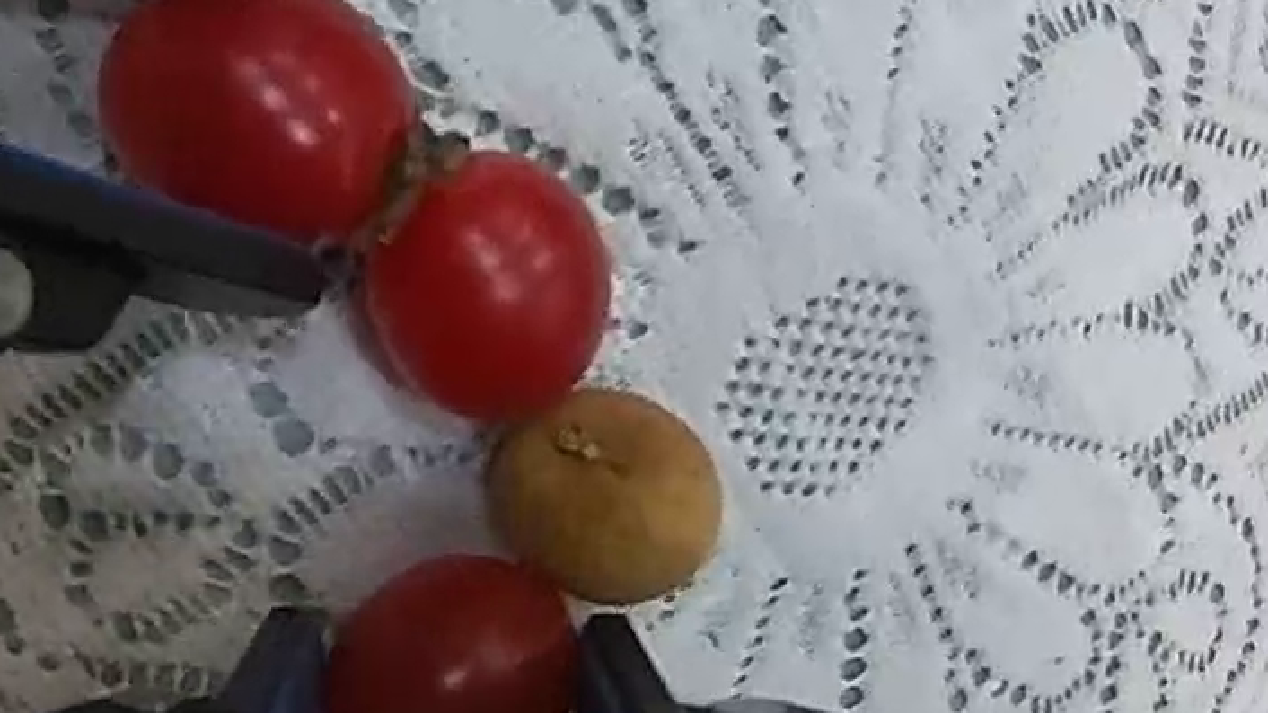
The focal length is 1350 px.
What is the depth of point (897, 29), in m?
0.181
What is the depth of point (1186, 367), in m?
0.203
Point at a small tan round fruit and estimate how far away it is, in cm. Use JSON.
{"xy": [607, 494], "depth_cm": 15.6}
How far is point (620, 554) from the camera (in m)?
0.156
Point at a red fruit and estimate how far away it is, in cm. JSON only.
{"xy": [257, 96], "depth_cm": 13.3}
